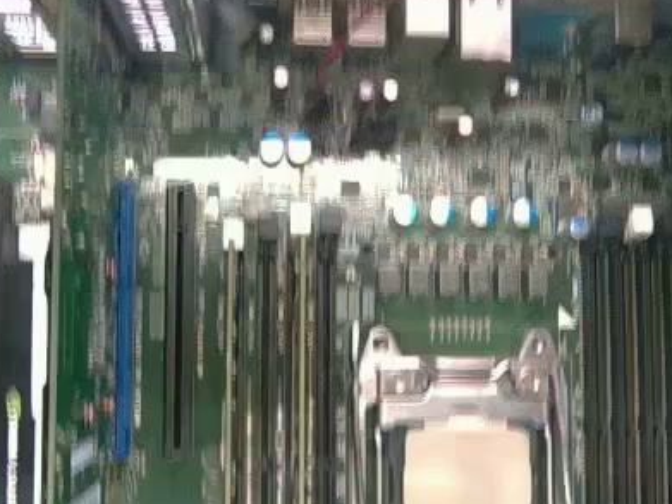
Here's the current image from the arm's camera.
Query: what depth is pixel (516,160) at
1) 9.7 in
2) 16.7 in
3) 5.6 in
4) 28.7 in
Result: 1)
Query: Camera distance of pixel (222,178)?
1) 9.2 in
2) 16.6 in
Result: 1)
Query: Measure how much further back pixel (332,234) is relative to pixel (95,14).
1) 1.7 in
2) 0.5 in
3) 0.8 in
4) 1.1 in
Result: 1)
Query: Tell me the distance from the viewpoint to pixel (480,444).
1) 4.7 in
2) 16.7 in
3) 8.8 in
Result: 3)
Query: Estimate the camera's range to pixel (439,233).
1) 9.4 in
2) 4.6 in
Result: 1)
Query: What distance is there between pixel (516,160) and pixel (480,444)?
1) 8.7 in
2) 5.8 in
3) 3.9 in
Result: 3)
